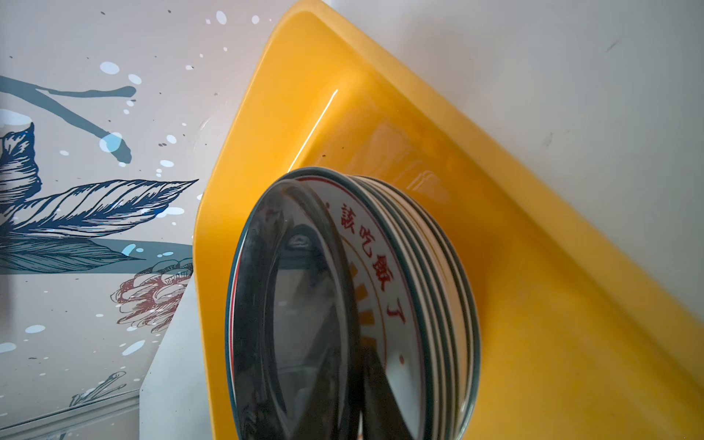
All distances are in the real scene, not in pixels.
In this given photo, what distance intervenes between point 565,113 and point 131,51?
380 millimetres

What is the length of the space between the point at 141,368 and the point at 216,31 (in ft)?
2.693

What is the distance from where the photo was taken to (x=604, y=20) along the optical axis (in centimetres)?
11.3

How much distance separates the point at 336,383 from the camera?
0.074 meters

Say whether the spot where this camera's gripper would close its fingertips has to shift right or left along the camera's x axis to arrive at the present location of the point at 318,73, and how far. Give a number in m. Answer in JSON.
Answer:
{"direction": "left", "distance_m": 0.025}

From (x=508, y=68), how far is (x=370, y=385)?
0.163 m

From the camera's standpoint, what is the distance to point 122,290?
18.51 inches

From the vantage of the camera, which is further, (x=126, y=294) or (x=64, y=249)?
(x=126, y=294)

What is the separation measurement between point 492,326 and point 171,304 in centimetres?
65.1

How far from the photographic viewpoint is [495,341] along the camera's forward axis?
0.127 m

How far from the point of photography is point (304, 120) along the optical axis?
0.230m

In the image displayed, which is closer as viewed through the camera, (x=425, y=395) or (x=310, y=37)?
(x=425, y=395)

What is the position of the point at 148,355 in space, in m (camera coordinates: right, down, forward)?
(-0.533, 0.344, 0.648)

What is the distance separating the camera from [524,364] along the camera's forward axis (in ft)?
0.387

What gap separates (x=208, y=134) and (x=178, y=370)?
44.1 cm

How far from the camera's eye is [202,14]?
0.262 metres

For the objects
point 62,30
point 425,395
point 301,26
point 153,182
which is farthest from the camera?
point 153,182

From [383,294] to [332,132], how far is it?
16.4 cm

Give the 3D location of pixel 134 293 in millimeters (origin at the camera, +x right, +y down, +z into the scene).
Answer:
(-430, 144, 489)

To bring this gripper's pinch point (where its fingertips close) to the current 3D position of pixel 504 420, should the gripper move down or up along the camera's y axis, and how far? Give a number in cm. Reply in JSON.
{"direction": "down", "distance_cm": 4.3}

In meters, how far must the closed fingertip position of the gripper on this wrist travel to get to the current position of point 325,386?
0.023

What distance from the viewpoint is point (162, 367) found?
56.9 centimetres

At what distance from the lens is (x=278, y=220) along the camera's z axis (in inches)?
5.90

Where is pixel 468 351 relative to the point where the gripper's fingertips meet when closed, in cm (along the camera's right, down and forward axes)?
(5.2, 0.5, 1.3)

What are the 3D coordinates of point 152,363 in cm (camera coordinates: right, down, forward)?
(-52.0, 36.0, 64.4)

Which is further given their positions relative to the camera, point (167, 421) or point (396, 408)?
point (167, 421)

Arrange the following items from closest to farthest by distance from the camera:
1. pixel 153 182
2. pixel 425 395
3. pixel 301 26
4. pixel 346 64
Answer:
pixel 425 395, pixel 301 26, pixel 346 64, pixel 153 182
